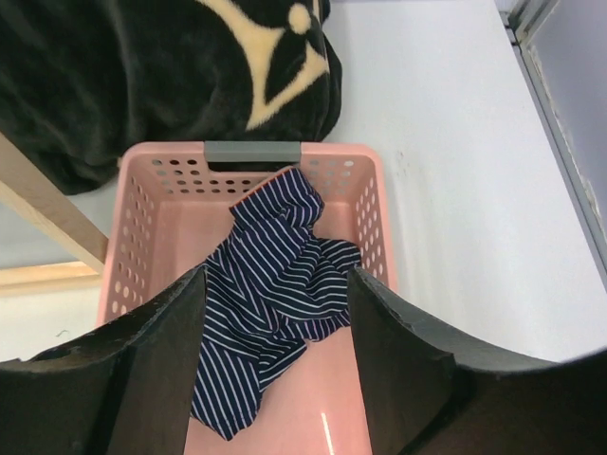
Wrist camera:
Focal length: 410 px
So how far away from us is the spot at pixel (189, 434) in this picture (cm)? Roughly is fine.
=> about 32 cm
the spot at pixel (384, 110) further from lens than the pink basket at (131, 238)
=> yes
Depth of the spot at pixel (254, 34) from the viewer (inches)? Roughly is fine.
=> about 11 in
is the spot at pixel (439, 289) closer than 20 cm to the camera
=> no
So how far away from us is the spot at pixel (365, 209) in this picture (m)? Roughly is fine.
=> about 0.36 m
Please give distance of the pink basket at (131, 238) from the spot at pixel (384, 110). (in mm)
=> about 304 mm
